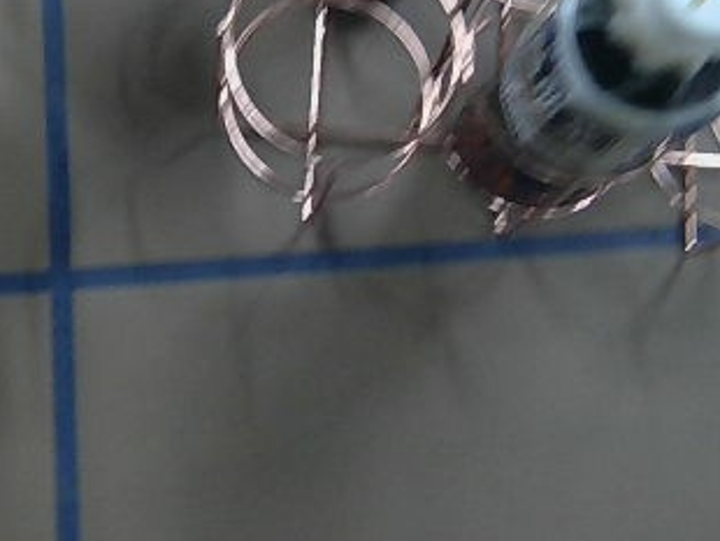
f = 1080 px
Camera distance of the surface at x=3, y=233? Give it in centimeters. 47.0 cm
Please report the distance between the lens and the surface at x=442, y=356. Give it in centimeters. 48.8 cm
distance camera the surface at x=282, y=495
Give it in centimeters. 47.0 cm
Tell me how far into the scene the surface at x=493, y=307 sits, measured from the camera. Give it in centimeters. 49.4 cm
I'm trying to figure out if the surface at x=507, y=70 or the surface at x=77, y=237 is closer to the camera. Which? the surface at x=507, y=70
What distance is the surface at x=711, y=381 from the camera at? Give it in centimeters. 50.2 cm
